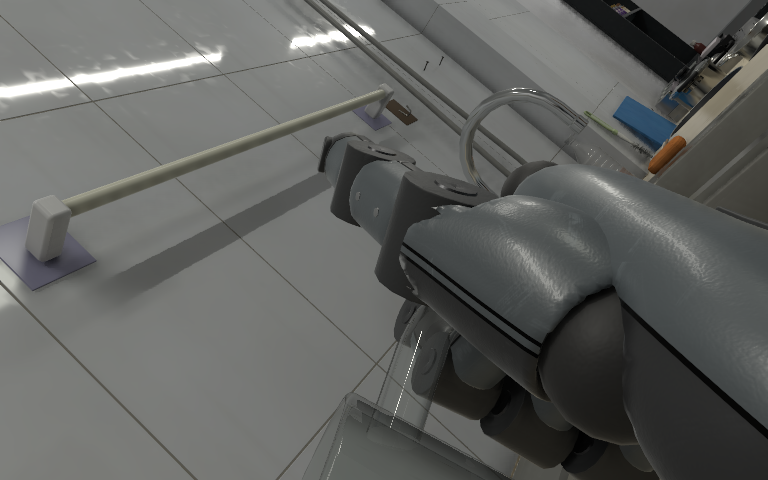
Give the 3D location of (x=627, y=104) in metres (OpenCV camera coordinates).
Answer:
(0.947, -0.527, 2.241)

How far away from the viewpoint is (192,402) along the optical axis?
544 millimetres

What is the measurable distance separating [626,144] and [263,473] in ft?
4.466

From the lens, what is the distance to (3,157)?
62.3 cm

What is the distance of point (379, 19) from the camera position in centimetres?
151.0

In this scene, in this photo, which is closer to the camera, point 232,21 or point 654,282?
point 654,282

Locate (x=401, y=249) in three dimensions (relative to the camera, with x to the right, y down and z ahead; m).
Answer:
(0.003, 0.002, 0.113)

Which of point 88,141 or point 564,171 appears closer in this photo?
point 564,171

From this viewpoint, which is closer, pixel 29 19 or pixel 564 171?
pixel 564 171

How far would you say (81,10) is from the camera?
2.868 ft

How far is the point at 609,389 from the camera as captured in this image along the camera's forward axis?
0.080 m

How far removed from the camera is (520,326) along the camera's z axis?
3.50 inches

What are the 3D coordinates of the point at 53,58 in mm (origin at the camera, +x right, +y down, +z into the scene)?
(-442, -243, 770)

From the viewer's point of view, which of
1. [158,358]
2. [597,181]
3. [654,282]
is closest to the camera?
[654,282]

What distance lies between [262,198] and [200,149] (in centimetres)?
11.0

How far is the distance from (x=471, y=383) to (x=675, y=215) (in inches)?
2.31

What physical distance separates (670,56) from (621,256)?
11.176 feet

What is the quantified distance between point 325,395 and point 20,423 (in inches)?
11.09

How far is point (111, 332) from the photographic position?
550 millimetres

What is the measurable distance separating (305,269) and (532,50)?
167.8 cm

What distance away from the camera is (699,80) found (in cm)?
217.0

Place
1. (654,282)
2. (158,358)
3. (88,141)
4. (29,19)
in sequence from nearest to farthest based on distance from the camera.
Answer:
1. (654,282)
2. (158,358)
3. (88,141)
4. (29,19)

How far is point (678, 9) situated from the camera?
428.5 cm
